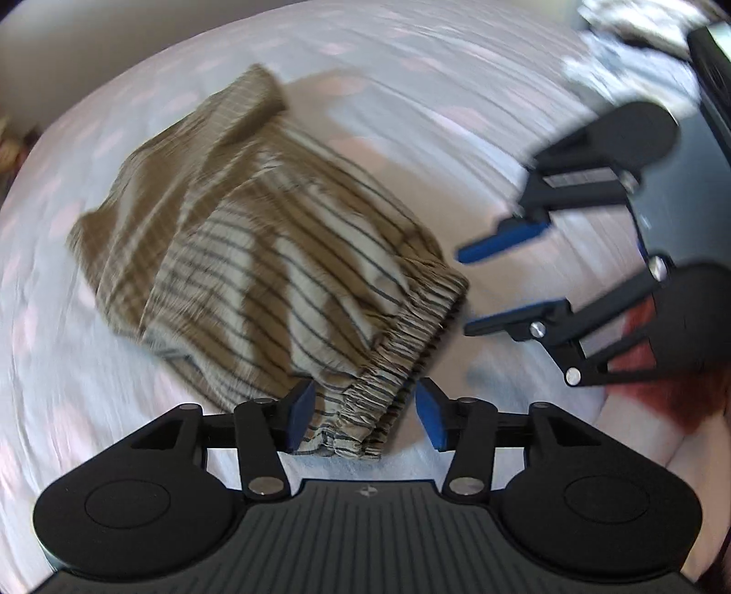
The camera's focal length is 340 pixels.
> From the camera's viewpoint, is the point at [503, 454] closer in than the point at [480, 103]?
Yes.
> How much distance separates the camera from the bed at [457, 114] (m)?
0.353 metres.
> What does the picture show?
A crumpled, striped brownish garment with a gathered waistband lies on a pale, patterned cloth surface, with black gripper fingers at the bottom and right of the view.
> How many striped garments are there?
There is one striped garment.
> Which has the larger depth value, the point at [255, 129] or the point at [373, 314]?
The point at [255, 129].
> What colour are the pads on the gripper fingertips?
The pads on the gripper fingertips are blue.
